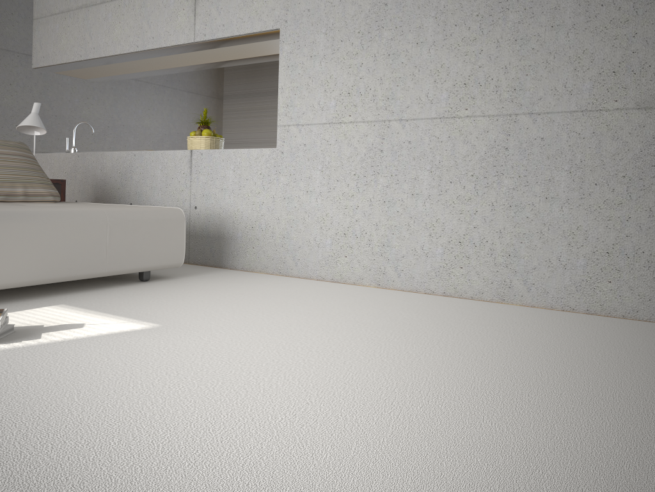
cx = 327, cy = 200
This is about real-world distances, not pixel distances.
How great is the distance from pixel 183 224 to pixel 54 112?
444 cm

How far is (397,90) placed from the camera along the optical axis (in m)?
3.96

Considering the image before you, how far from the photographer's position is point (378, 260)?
404cm

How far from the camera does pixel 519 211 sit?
352cm

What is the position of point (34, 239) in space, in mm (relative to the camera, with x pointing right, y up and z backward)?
(-1657, -218, -3201)

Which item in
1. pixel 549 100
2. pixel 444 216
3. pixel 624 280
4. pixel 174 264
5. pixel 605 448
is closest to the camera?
pixel 605 448

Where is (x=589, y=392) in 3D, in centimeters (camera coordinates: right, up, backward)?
(90, -66, -194)

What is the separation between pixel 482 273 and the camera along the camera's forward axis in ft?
11.9

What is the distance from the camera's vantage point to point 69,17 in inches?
235

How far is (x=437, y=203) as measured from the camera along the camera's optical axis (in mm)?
3801

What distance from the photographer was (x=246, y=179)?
4679 mm

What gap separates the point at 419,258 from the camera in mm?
3867

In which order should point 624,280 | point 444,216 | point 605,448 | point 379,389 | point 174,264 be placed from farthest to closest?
point 174,264 → point 444,216 → point 624,280 → point 379,389 → point 605,448

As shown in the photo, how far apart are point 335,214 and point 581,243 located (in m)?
1.70

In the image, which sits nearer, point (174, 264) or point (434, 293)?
point (434, 293)

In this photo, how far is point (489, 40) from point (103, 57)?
12.9 ft

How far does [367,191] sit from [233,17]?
195 cm

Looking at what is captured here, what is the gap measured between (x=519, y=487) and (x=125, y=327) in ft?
6.40

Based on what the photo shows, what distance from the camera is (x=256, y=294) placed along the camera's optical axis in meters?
3.62

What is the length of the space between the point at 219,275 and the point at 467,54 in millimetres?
2440

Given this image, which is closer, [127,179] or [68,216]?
[68,216]

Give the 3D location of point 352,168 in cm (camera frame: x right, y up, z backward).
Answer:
(18, 23, -415)

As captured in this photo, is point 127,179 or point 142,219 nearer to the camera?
point 142,219
